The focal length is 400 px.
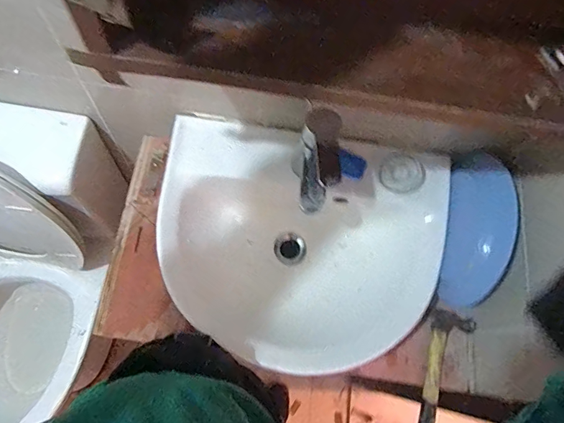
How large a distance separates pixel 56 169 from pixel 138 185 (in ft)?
0.493

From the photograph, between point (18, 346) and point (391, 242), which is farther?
point (18, 346)

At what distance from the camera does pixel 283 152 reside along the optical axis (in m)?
0.716

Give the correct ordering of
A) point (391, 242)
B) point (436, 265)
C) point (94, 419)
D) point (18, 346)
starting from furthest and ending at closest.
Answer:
point (18, 346)
point (391, 242)
point (436, 265)
point (94, 419)

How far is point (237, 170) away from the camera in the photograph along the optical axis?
0.713 meters

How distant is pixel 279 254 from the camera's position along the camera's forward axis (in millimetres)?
782

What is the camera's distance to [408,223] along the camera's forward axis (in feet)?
2.385

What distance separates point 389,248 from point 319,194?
0.229 metres

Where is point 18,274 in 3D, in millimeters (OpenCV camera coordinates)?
(-651, 155, 947)

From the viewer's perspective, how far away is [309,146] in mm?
593

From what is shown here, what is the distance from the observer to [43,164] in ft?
2.336

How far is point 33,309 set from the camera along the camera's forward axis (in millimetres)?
1059

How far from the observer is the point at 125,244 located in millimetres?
707

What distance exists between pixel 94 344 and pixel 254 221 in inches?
19.94

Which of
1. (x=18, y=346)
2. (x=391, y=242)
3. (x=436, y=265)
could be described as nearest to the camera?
(x=436, y=265)

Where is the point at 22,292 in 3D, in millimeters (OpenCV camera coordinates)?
(-718, 224, 1058)

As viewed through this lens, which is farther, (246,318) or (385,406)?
(385,406)

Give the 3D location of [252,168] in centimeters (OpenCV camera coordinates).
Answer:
(-5.3, -7.7, 71.8)

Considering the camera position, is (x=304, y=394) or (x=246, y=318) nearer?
(x=246, y=318)

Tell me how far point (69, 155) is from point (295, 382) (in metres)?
1.012

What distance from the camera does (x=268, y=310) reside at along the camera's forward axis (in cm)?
70.6

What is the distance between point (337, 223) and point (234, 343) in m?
0.317

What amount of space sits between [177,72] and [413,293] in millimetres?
508
